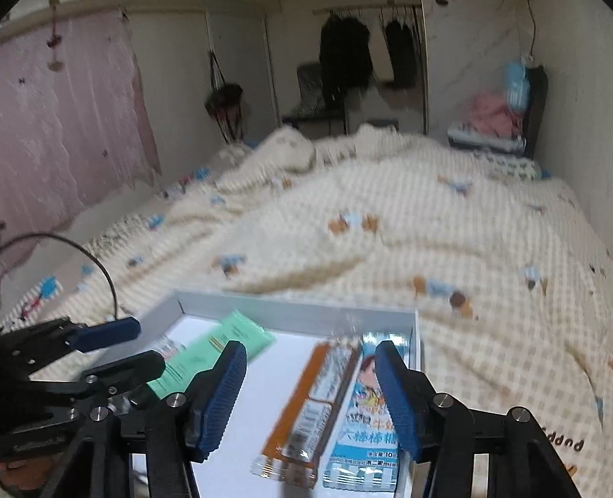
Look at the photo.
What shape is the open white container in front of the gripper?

Rectangular

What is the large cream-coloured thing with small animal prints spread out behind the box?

A blanket

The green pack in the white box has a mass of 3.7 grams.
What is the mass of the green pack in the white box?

3.7 grams

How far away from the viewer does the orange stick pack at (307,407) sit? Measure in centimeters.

Approx. 16.2 centimetres

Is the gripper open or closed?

The gripper is open, with a gap between its blue-tipped fingers.

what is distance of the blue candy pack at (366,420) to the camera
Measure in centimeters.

Approx. 14.5 centimetres

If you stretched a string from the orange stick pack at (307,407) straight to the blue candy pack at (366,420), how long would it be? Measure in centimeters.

Approx. 4.0 centimetres

